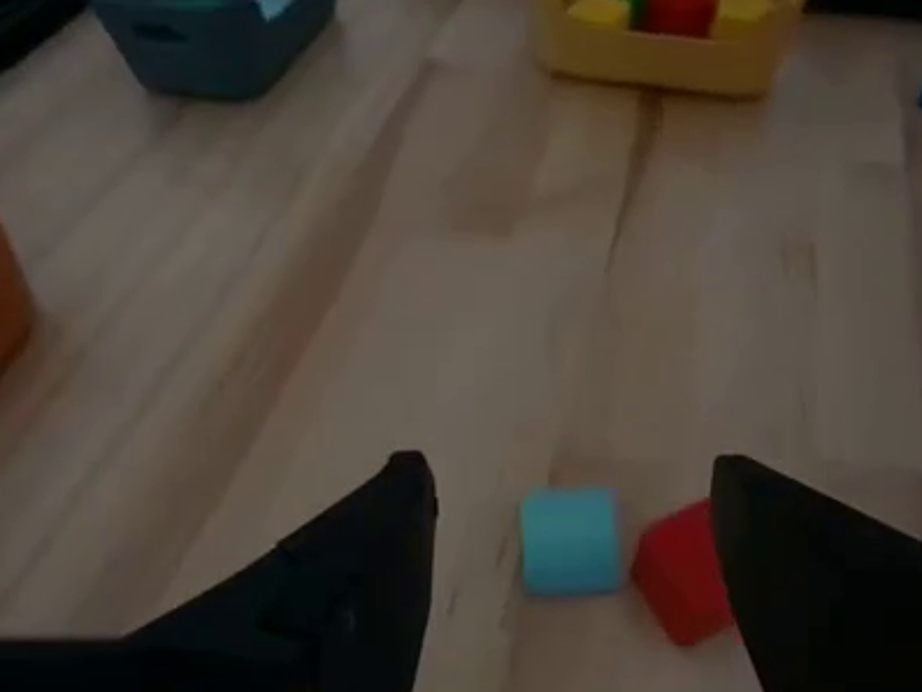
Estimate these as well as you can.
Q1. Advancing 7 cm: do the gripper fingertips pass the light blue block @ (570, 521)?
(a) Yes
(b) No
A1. (b) No

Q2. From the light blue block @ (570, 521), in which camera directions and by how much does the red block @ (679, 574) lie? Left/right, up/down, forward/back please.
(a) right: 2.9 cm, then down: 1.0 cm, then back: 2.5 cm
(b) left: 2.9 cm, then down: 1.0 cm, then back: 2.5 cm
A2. (a) right: 2.9 cm, then down: 1.0 cm, then back: 2.5 cm

